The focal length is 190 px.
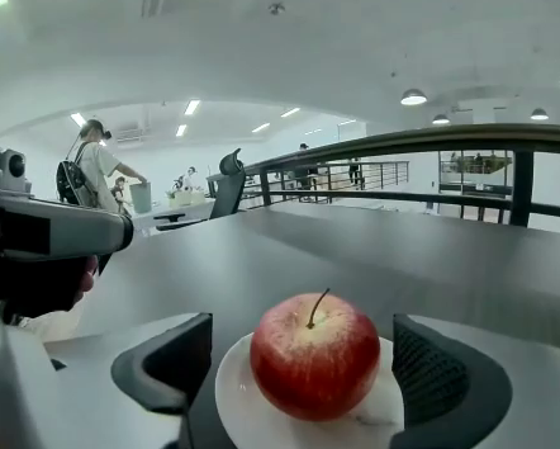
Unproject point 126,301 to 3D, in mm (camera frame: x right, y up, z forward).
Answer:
(-268, -131, 275)

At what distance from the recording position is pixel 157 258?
45.9 centimetres

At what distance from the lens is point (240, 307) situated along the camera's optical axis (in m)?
0.245

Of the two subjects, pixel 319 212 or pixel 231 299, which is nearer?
pixel 231 299

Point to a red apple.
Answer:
(316, 354)

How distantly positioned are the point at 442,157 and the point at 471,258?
281.91 inches

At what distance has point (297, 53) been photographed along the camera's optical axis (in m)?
2.671

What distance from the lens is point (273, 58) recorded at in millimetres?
2536

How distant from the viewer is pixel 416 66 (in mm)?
2649

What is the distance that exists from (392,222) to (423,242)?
153 mm

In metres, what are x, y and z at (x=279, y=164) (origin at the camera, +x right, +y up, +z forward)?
(-0.007, 0.383, 1.185)

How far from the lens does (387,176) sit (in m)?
5.447

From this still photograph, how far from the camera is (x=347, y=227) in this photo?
0.493 meters

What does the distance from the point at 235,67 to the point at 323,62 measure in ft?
5.968

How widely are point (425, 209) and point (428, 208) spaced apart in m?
0.152

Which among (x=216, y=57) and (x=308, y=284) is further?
(x=216, y=57)

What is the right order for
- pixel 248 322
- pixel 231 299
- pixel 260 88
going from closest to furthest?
1. pixel 248 322
2. pixel 231 299
3. pixel 260 88

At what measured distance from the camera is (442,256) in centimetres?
26.3
